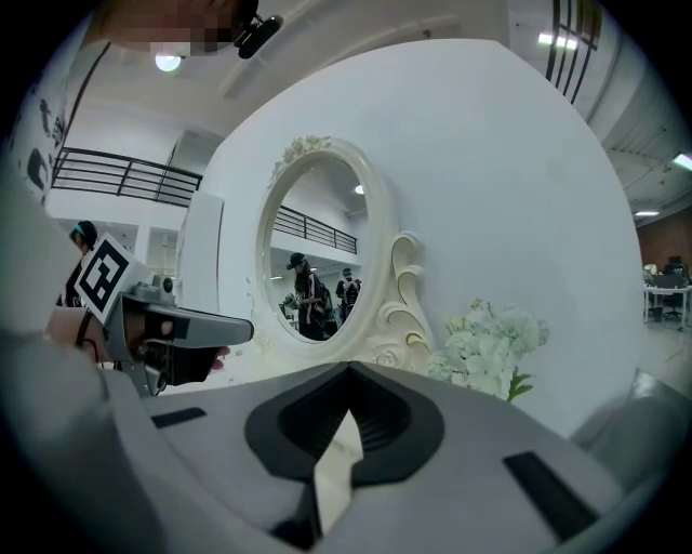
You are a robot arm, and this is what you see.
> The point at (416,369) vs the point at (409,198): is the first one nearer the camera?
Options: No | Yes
Yes
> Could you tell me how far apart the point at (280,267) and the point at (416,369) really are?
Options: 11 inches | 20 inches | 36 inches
20 inches
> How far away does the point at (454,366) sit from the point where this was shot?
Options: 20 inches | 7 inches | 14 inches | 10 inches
7 inches
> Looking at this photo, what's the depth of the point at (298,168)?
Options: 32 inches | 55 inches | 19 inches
19 inches
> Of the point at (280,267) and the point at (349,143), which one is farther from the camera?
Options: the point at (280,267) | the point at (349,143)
the point at (280,267)
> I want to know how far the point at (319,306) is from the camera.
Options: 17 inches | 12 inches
17 inches
